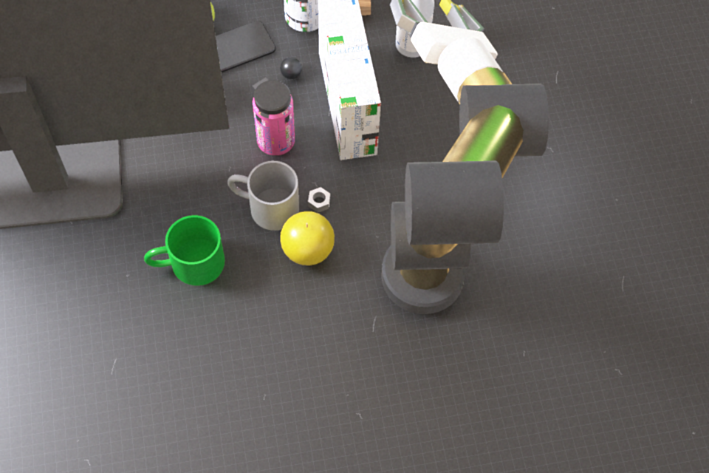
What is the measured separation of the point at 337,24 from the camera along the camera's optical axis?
1.72 metres

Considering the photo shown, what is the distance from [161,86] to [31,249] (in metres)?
0.35

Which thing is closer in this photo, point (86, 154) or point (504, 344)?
point (504, 344)

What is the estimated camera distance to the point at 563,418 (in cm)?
159.5

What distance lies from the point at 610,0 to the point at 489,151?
0.74 m

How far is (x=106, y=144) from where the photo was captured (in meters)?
1.78

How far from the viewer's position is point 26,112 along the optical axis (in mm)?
1544

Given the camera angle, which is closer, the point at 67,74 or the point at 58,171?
the point at 67,74

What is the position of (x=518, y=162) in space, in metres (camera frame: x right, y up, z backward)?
(0.265, 0.120, -1.790)

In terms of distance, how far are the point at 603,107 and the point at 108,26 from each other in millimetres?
839

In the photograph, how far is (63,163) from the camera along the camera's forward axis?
67.65 inches

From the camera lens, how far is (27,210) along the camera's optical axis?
5.650 ft

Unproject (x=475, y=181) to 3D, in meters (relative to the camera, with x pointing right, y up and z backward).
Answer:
(0.137, 0.062, -1.252)

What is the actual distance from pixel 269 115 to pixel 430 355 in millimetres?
437

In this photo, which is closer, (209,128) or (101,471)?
(101,471)

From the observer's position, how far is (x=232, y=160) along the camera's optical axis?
1.78 m

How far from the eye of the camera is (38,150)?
5.355 ft
